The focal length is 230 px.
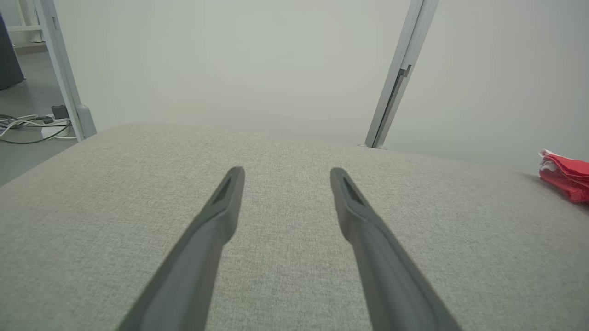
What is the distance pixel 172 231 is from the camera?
0.22 m

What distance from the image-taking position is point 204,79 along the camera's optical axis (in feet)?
2.33

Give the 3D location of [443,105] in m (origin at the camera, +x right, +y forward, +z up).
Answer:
(0.473, 0.709, 0.157)

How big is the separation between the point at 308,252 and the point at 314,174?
0.14m

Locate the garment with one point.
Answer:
(566,176)

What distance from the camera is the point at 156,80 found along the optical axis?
2.386 ft

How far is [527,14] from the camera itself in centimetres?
57.1

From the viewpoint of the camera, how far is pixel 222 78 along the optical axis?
27.76 inches

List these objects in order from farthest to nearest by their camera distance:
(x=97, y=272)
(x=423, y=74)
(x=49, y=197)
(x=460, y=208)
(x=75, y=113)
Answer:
(x=75, y=113) → (x=423, y=74) → (x=460, y=208) → (x=49, y=197) → (x=97, y=272)

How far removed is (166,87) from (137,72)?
102 mm

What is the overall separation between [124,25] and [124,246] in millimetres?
743

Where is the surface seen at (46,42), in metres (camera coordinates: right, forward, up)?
(-0.845, 0.710, 0.382)

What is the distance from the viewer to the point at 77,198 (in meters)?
0.24

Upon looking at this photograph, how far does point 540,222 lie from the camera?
0.30 metres

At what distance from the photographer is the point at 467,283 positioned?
0.21 m

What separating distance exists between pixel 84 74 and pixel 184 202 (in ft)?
2.79

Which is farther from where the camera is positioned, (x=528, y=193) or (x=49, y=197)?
(x=528, y=193)

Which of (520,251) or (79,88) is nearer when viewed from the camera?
(520,251)
